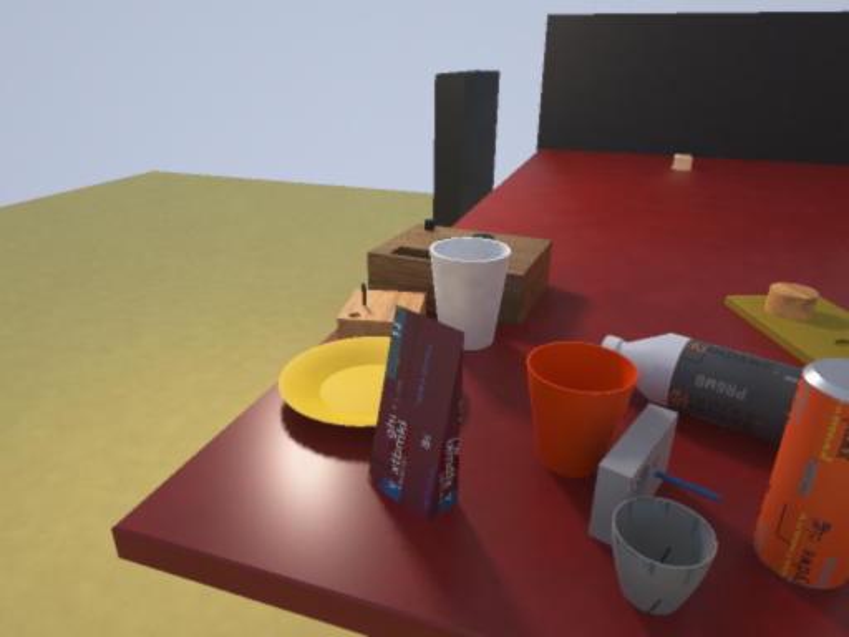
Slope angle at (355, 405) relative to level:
1°
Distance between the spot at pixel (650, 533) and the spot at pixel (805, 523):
3.4 inches
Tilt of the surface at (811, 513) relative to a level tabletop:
90°
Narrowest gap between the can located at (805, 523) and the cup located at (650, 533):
2.0 inches
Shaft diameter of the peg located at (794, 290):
2.0 inches
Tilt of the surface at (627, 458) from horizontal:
0°
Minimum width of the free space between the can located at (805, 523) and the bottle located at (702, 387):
3.2 inches
